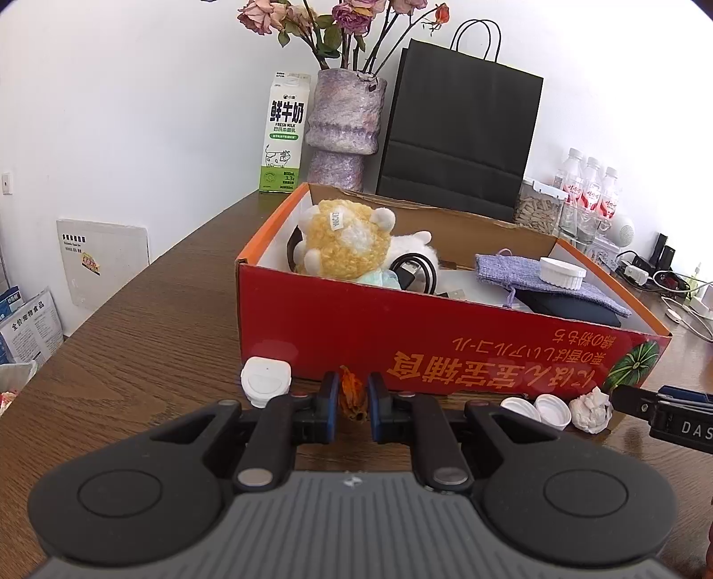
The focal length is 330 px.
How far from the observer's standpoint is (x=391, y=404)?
10.2 cm

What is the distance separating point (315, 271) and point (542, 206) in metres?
0.55

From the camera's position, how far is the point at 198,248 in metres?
0.34

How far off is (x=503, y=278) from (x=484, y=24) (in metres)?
0.60

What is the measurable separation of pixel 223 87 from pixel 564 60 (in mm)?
761

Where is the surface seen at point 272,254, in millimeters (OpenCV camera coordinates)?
(-51, -28, 207)

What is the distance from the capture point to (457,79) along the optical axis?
1.553ft

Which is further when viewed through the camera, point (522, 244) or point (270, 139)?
point (270, 139)

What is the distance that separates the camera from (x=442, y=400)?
200 millimetres

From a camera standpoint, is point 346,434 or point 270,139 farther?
point 270,139

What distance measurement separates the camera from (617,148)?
55.7 centimetres

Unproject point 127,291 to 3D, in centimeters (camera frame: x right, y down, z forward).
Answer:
(-19.9, -0.6, 24.4)

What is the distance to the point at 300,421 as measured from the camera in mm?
91

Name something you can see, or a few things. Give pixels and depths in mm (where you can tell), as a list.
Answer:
- white case (265, 383): 175 mm
- yellow plush toy (343, 241): 196 mm
- dried orange petal (352, 394)

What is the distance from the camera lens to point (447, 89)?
0.48 metres

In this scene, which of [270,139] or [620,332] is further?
[270,139]

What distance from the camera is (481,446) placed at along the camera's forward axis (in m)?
0.08
